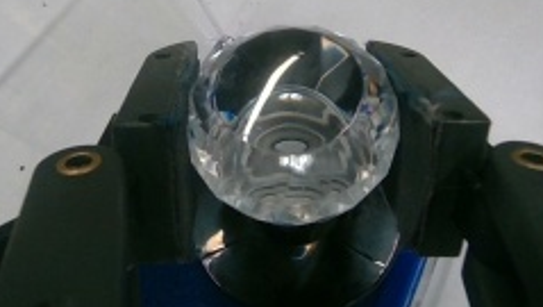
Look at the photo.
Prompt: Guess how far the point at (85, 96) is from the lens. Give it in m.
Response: 0.173

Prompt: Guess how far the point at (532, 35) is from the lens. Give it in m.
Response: 0.180

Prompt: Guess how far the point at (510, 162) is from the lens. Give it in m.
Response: 0.077

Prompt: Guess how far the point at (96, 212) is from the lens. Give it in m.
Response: 0.067

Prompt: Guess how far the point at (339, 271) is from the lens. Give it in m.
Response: 0.107

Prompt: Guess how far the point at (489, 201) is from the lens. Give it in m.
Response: 0.077

